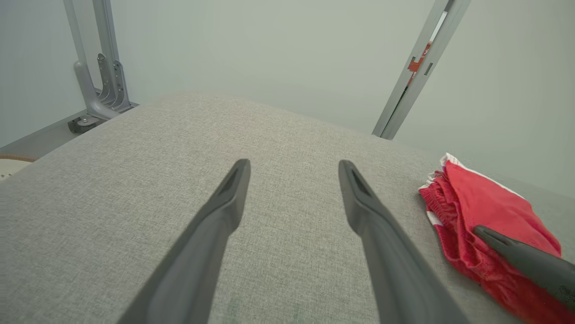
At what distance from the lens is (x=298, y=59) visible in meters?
0.672

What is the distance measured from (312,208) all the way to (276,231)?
50 mm

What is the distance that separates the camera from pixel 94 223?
7.33 inches

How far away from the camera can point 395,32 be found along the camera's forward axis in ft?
1.911

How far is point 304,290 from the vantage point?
0.176 metres

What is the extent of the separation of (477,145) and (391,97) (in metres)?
0.330

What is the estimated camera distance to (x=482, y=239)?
0.641ft

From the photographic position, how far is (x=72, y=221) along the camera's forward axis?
0.184m

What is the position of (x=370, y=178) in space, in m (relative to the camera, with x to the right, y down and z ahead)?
(0.116, 0.034, 0.304)

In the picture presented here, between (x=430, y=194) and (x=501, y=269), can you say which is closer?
(x=501, y=269)

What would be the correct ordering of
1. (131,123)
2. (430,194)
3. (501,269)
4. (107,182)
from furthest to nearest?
(131,123), (430,194), (107,182), (501,269)

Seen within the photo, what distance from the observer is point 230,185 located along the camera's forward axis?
0.282ft

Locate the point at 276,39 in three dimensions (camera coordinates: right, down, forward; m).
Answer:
(-0.030, -0.345, 0.656)

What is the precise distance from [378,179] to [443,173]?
0.257 feet

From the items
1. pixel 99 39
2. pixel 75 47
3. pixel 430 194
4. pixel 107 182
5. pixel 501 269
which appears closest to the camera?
pixel 501 269

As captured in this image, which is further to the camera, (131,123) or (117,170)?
(131,123)

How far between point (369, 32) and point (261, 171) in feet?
1.793

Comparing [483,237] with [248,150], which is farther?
[248,150]

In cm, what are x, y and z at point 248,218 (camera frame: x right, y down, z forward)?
(-3.8, 6.4, 21.6)

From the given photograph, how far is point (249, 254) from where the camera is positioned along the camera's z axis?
0.622 ft

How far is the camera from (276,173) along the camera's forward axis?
10.76 inches

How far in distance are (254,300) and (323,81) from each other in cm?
64.3

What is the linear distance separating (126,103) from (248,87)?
0.549 m
